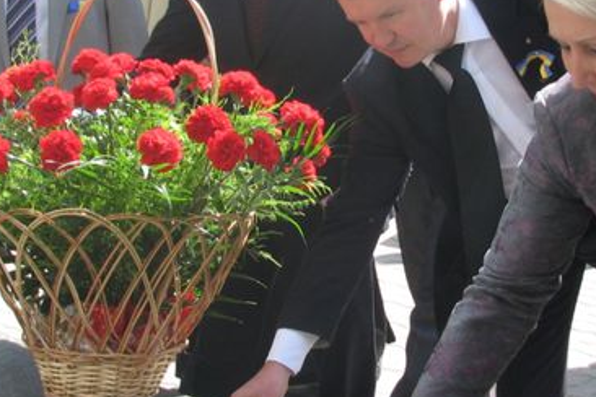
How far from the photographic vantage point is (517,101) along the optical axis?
2.60 m

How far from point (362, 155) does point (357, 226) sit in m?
0.17

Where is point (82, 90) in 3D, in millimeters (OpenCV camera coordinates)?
(-338, -171, 2184)

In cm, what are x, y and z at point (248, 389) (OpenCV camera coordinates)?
(-8, 30, 216)

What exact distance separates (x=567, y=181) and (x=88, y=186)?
0.74 meters

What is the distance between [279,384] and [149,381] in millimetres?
252

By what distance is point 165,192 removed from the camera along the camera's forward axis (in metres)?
2.06

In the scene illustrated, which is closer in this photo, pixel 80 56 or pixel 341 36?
pixel 80 56

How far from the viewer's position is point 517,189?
196 cm

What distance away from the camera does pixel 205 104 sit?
7.25ft

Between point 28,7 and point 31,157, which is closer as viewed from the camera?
point 31,157

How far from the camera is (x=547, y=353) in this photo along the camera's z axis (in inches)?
101

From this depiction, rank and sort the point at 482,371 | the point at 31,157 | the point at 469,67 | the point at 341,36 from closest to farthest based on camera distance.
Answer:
the point at 482,371 < the point at 31,157 < the point at 469,67 < the point at 341,36

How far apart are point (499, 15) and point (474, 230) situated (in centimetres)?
42

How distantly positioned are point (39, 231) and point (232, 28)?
151 centimetres

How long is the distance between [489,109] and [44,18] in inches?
75.3

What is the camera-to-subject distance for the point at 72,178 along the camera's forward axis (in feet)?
7.01

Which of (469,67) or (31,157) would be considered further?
(469,67)

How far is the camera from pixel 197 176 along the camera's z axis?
7.03 feet

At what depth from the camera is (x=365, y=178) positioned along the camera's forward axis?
2530 mm

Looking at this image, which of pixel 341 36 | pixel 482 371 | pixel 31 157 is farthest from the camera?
pixel 341 36

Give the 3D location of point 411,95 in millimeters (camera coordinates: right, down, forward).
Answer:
(211, -193, 2543)

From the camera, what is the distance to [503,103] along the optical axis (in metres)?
2.59
